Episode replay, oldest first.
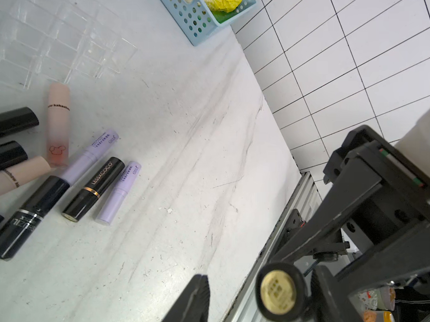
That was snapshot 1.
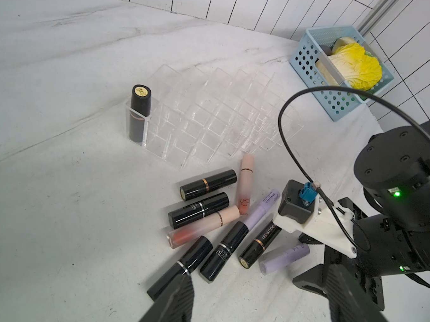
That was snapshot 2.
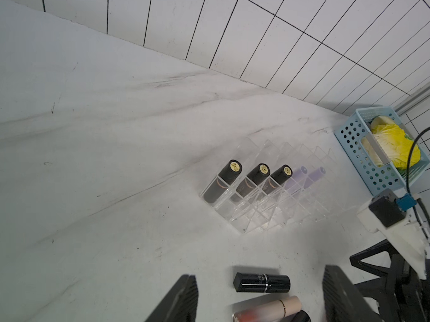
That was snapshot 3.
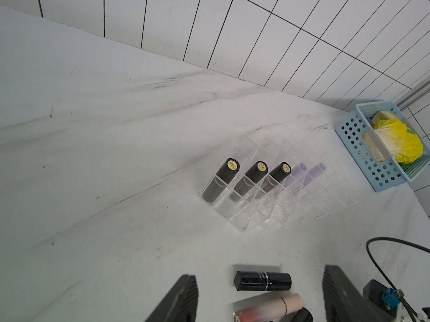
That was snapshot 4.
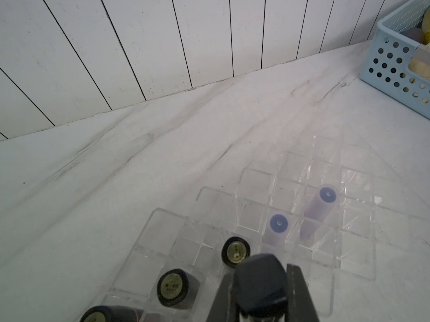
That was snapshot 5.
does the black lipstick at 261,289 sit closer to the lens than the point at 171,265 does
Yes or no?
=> yes
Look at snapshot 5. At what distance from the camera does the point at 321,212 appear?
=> roughly 15.6 cm
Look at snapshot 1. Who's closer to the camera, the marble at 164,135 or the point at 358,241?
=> the point at 358,241
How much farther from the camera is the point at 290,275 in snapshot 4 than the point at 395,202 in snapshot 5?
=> 8.2 cm
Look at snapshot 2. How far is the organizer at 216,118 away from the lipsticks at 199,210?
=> roughly 15.5 cm
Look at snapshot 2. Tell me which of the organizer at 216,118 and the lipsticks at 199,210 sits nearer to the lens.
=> the lipsticks
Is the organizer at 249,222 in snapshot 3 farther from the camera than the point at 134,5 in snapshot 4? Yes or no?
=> no
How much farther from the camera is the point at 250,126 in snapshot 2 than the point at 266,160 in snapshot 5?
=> 12.5 cm
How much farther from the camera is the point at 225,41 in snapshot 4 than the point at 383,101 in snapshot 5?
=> 13.7 cm
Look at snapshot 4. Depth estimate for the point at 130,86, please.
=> roughly 34.9 cm
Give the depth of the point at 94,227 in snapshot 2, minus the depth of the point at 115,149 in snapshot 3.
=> -4.4 cm
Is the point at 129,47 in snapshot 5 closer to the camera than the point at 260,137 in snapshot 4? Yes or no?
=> yes
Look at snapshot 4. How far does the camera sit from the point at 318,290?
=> roughly 29.6 cm
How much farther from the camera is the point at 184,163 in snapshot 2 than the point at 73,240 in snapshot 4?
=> 7.4 cm
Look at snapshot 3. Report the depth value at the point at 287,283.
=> roughly 26.9 cm
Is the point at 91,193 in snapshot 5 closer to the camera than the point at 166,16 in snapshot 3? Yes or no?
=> yes
